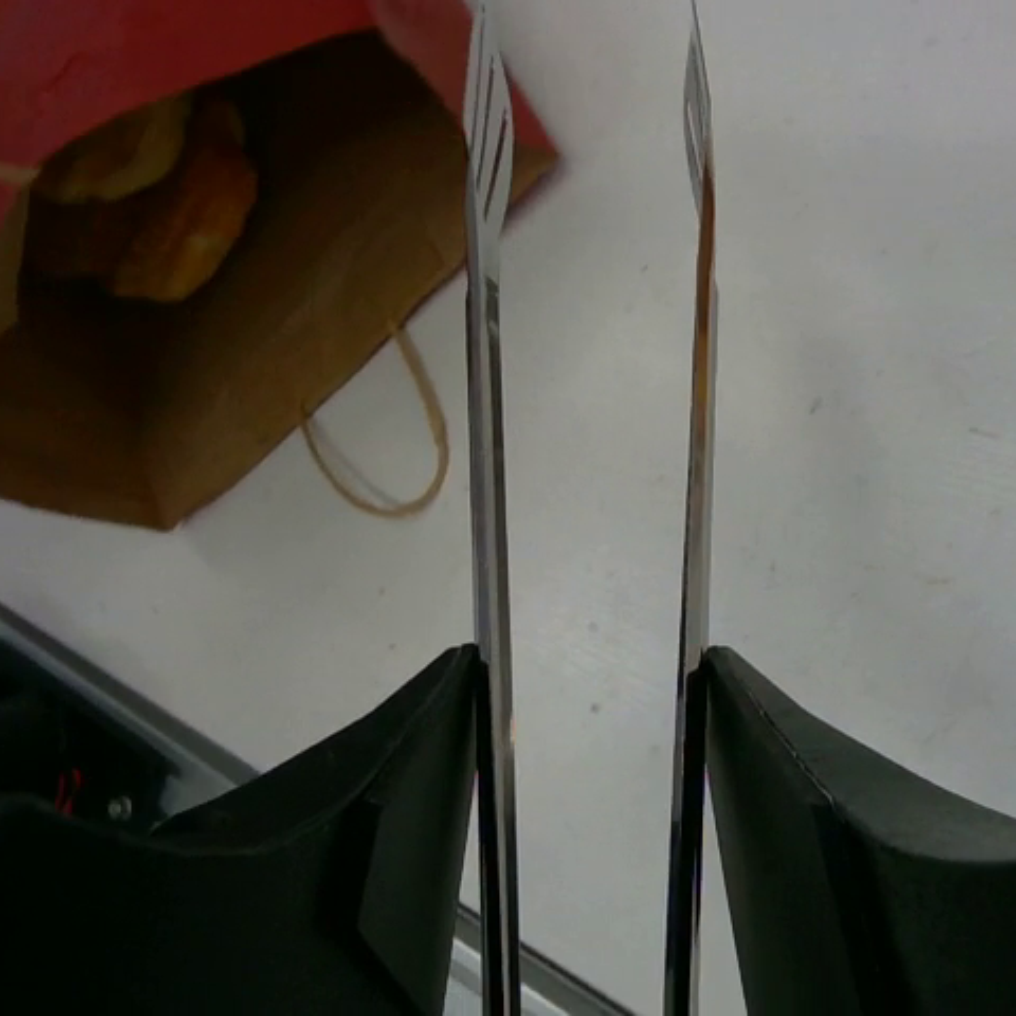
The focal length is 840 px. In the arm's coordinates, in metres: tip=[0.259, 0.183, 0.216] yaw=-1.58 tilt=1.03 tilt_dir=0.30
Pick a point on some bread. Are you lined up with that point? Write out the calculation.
Bread: pixel (130, 153)
Spot straight below the gripper: (827, 602)
Offset right in the image ≈ -0.327 m
Offset up in the image ≈ 0.225 m
Image right, in the arm's axes = (cos(yaw), sin(yaw)) = (cos(-1.58), sin(-1.58)) = (-0.009, -1.000)
Image up, in the arm's axes = (-sin(yaw), cos(yaw)) = (1.000, -0.009)
Move = offset right × image right + offset up × image up = -0.327 × (-0.009, -1.000) + 0.225 × (1.000, -0.009) = (0.228, 0.325) m
Target = tip + move = (0.259, 0.183) + (0.228, 0.325) = (0.487, 0.508) m
Length of the move = √(0.228² + 0.325²) = 0.397 m
Lined up (within 0.02 m)? 0.397 ≥ 0.02, so no
